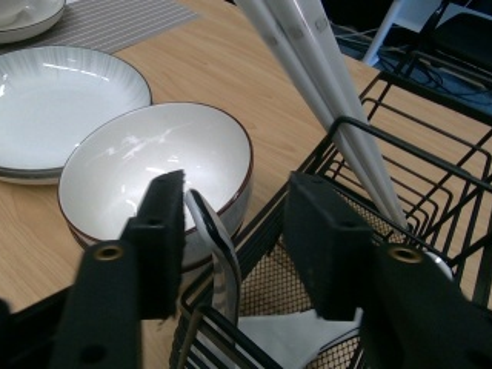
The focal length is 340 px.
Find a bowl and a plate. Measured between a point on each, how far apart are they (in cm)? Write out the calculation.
Bowl: at (168, 137), depth ≈ 23.1 cm
Plate: at (22, 106), depth ≈ 32.5 cm
Difference across the image ≈ 15.9 cm
Depth difference = 32.5 − 23.1 = 9.4 cm
Total distance = √(difference across the image² + depth difference²) = √(15.9² + 9.4²) = 18.5 cm
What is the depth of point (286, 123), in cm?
37.8
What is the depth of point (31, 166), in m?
0.275
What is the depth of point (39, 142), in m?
0.300
